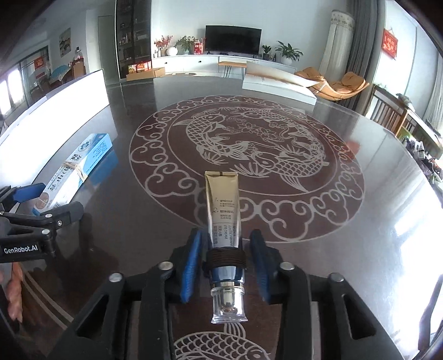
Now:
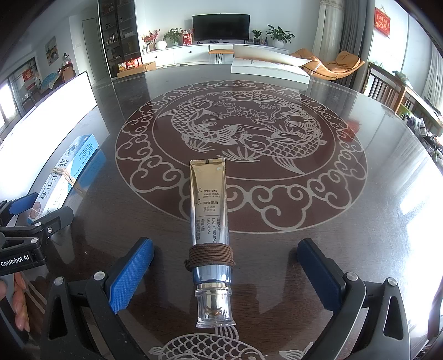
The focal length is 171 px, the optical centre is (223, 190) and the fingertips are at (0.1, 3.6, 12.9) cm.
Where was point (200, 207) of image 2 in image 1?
[217, 215]
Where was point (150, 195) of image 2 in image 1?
[166, 200]
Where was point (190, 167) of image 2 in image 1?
[205, 177]
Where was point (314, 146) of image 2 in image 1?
[318, 166]
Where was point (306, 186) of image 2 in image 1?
[309, 202]
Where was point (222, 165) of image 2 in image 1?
[235, 178]
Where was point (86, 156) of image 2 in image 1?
[99, 154]
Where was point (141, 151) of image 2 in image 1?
[156, 156]
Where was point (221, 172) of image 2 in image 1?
[234, 184]
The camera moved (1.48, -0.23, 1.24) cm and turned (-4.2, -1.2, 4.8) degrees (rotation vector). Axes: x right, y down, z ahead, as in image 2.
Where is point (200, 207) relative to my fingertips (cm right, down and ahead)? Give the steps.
In image 1: (217, 215)
Lens distortion: small
Corrected for the turn = (217, 215) rotated by (4.2, 1.2, -4.8) degrees = (222, 203)
Disparity in x = 222 - 200 = 22 px
Pixels from centre = 222 - 223 = -1 px
Depth = (focal length × move right - pixels from centre × move ahead) / disparity = (171 × 1.48 - (-1) × 1.24) / 22 = (253.08 - (-1.24)) / 22 = 254.32 / 22 = 11.6 cm
Right of the camera = (x - centre x) × depth / focal length = (200 - 223) × 11.6 / 171 = -1.6 cm
Down from the camera = (y - centre y) × depth / focal length = (207 - 190) × 11.6 / 171 = 1.2 cm
From the fingertips = (right, down, depth) - fingertips = (-1.6, 1.2, 11.6) - (0.1, 3.6, 12.9) = (-1.7, -2.4, -1.3) cm
Between the fingers? no
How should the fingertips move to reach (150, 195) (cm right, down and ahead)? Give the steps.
In image 1: (166, 200)
Lens distortion: small
Corrected for the turn = (166, 200) rotated by (4.2, 1.2, -4.8) degrees = (171, 192)
Disparity in x = 171 - 150 = 21 px
Pixels from centre = 171 - 223 = -52 px
Depth = (focal length × move right - pixels from centre × move ahead) / disparity = (171 × 1.48 - (-52) × 1.24) / 21 = (253.08 - (-64.48)) / 21 = 317.56 / 21 = 15.1 cm
Right of the camera ≈ -6.9 cm
Down from the camera ≈ 0.5 cm
From the fingertips = (right, down, depth) - fingertips = (-6.9, 0.5, 15.1) - (0.1, 3.6, 12.9) = (-7.0, -3.1, 2.2) cm
Between the fingers? no
